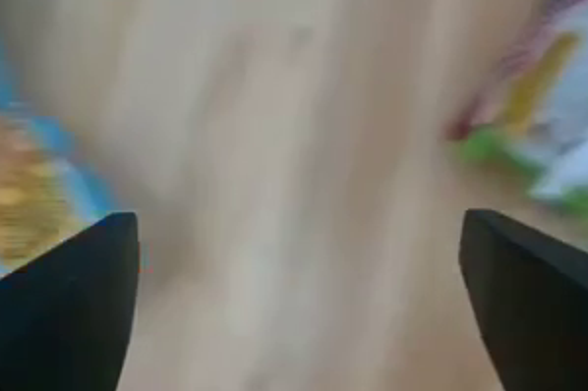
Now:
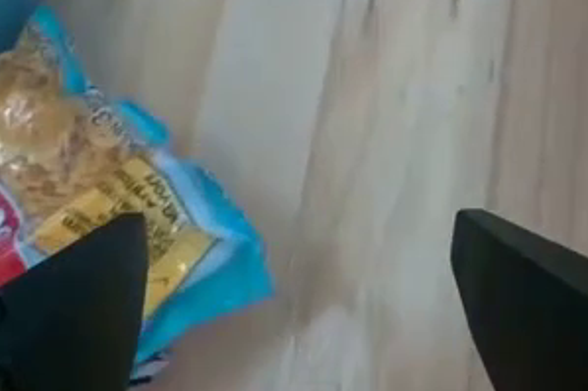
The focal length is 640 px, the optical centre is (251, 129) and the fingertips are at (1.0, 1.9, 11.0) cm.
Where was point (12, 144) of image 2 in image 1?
out of view
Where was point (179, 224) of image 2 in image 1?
[72, 215]
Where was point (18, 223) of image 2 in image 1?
out of view
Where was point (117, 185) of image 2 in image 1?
[27, 182]
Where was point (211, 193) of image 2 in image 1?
[98, 190]
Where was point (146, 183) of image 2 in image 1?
[49, 182]
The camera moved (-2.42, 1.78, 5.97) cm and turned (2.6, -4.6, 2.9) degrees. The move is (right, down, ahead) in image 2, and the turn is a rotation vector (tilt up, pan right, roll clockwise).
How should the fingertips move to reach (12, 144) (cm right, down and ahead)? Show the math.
In image 1: out of view, so can't triangulate
Estimated depth: about 18.6 cm
Right of the camera = (x - centre x) * depth / focal length = (12 - 251) * 18.6 / 640 = -6.9 cm
Down from the camera = (y - centre y) * depth / focal length = (144 - 129) * 18.6 / 640 = 0.4 cm
From the fingertips = (right, down, depth) - fingertips = (-6.9, 0.4, 18.6) - (1.0, 1.9, 11.0) = (-7.9, -1.5, 7.6) cm
Between the fingers? no
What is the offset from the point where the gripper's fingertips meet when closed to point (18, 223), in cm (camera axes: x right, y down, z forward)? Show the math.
In image 1: out of view, so can't triangulate
Estimated depth: about 17.0 cm
Right of the camera = (x - centre x) * depth / focal length = (18 - 251) * 17.0 / 640 = -6.2 cm
Down from the camera = (y - centre y) * depth / focal length = (223 - 129) * 17.0 / 640 = 2.5 cm
From the fingertips = (right, down, depth) - fingertips = (-6.2, 2.5, 17.0) - (1.0, 1.9, 11.0) = (-7.2, 0.6, 6.0) cm
Between the fingers? no
